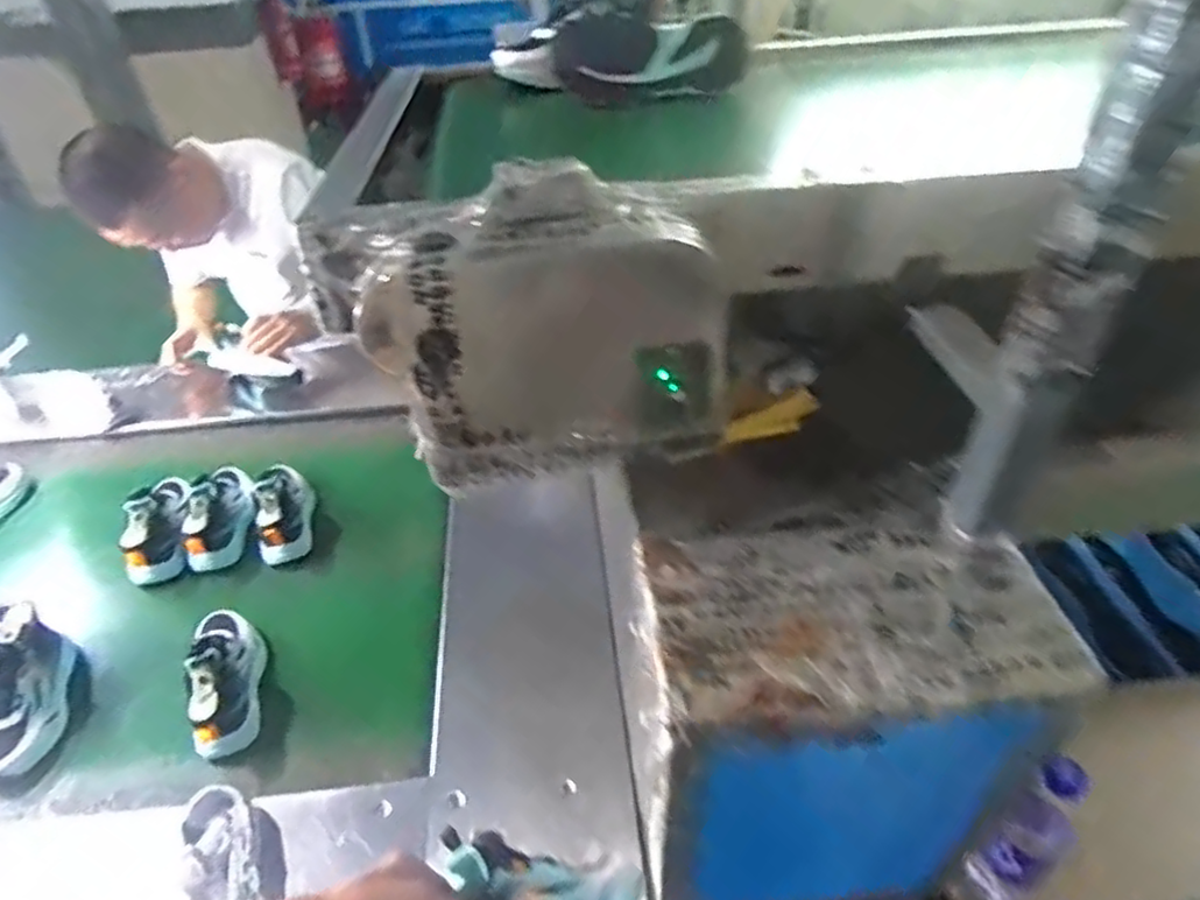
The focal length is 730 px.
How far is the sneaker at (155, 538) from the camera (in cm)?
118.7
